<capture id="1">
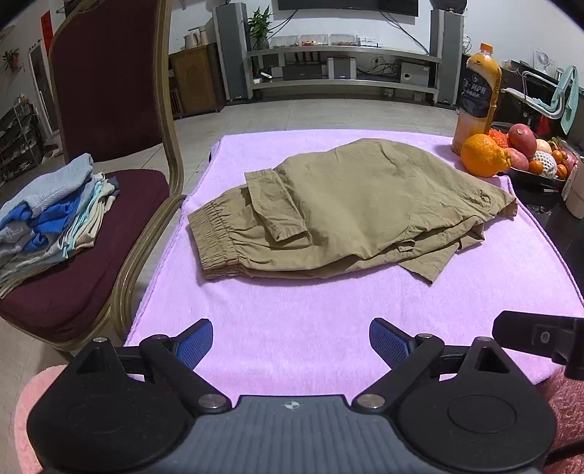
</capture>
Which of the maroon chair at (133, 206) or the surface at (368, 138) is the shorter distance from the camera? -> The maroon chair at (133, 206).
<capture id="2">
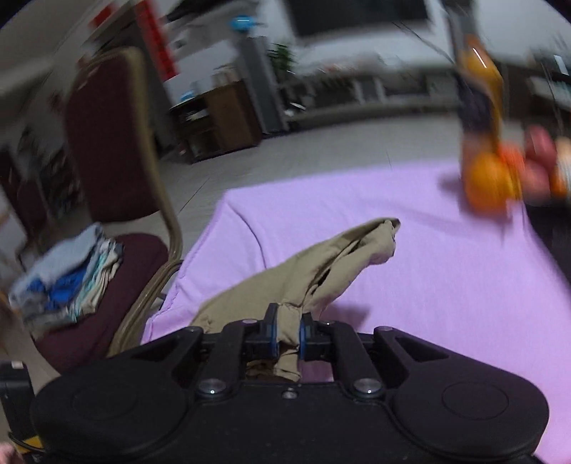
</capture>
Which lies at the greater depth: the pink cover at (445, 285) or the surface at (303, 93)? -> The surface at (303, 93).
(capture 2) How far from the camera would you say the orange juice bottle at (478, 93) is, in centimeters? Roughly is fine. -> Roughly 29cm.
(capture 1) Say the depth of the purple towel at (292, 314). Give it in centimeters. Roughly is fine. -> Roughly 29cm.
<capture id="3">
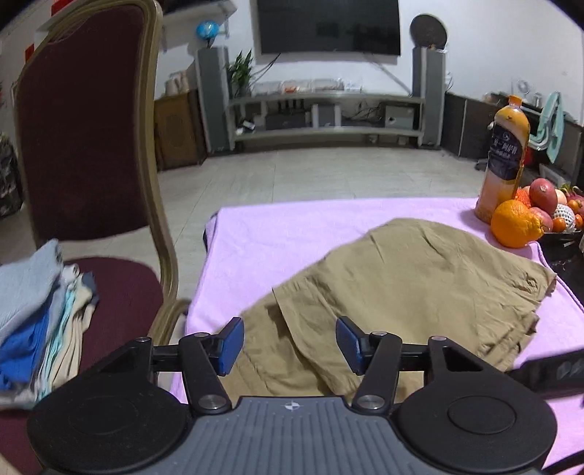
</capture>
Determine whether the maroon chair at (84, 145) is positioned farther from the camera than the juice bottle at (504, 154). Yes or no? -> No.
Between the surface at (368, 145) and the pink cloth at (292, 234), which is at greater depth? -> The surface at (368, 145).
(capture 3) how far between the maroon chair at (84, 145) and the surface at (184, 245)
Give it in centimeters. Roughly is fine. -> Roughly 86cm.
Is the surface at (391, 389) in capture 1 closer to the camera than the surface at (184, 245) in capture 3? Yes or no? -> Yes.
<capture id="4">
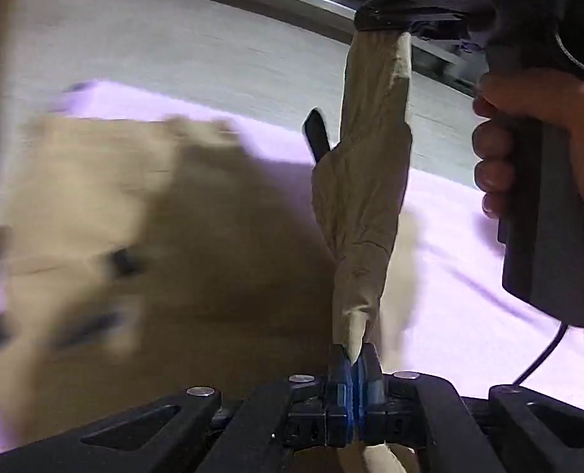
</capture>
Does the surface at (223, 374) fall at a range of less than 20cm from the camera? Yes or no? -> No.
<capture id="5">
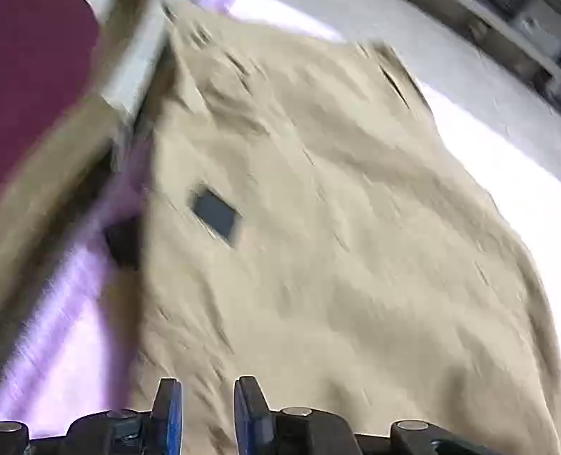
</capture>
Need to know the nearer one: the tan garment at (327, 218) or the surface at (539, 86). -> The tan garment at (327, 218).
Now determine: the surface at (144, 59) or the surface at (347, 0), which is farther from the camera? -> The surface at (347, 0).
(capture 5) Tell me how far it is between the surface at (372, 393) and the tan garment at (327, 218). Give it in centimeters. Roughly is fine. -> Roughly 11cm.
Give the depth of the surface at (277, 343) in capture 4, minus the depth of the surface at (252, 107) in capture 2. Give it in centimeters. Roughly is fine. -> -181cm.
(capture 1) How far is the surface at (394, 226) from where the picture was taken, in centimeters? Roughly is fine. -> Roughly 33cm.
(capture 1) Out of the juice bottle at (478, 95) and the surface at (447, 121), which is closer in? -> The juice bottle at (478, 95).
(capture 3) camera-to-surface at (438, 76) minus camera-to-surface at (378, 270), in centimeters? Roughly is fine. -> Roughly 137cm.
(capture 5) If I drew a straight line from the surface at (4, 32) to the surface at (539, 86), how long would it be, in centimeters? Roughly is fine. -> Roughly 256cm.
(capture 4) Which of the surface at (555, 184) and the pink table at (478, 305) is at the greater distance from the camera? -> The pink table at (478, 305).
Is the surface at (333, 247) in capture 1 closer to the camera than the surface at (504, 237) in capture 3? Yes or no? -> Yes.
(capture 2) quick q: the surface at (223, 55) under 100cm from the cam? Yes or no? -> No.
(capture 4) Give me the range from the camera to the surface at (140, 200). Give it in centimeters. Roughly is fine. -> Roughly 38cm.
